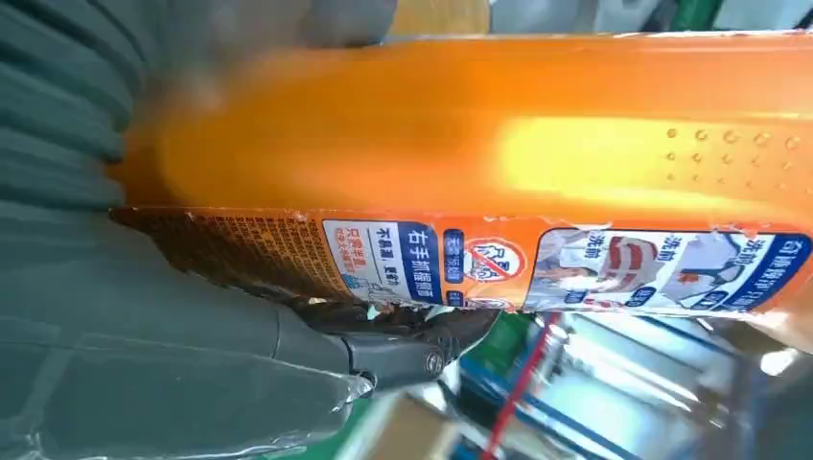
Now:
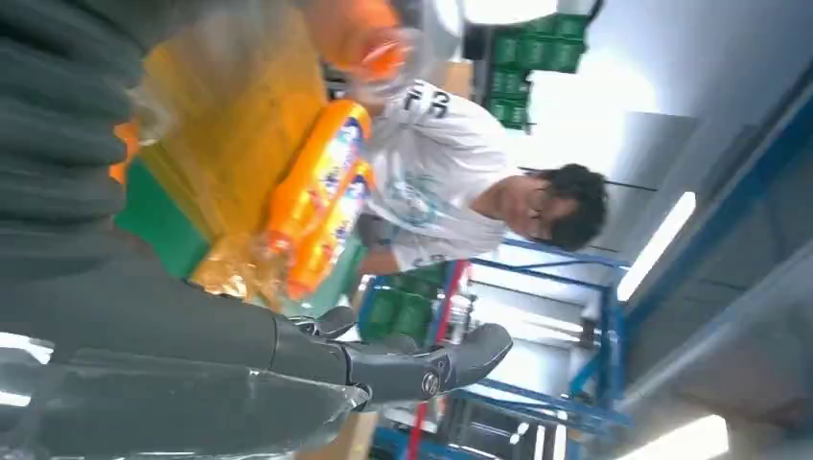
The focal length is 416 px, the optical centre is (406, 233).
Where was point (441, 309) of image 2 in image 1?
[537, 338]
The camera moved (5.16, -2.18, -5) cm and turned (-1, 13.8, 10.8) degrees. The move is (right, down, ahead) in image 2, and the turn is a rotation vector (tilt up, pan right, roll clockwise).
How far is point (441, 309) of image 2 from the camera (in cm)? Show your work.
In image 1: (537, 338)
Lens distortion: small
Corrected for the turn = (537, 338) rotated by (1, -13.8, -10.8) degrees = (449, 310)
Disparity in x = 449 − 441 = 8 px, too small to triangulate
Depth ≈ 309.9 cm
